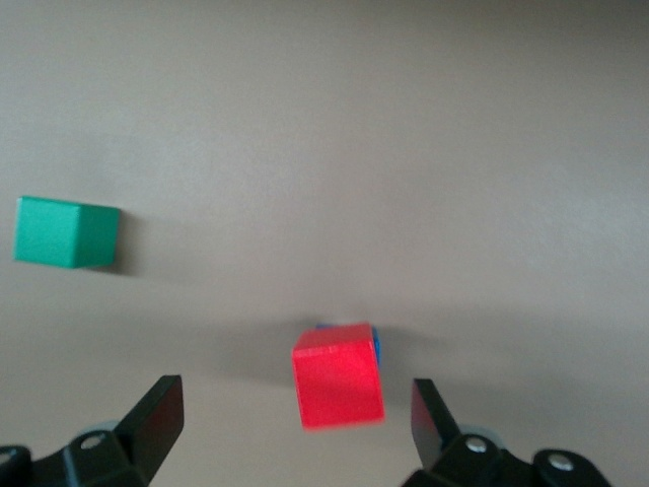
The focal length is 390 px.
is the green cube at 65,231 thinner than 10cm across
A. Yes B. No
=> A. Yes
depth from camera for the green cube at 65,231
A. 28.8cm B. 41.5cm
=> A. 28.8cm
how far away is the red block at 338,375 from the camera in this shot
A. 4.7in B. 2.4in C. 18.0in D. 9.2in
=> D. 9.2in
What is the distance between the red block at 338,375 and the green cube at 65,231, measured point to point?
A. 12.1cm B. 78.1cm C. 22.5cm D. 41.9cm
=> C. 22.5cm
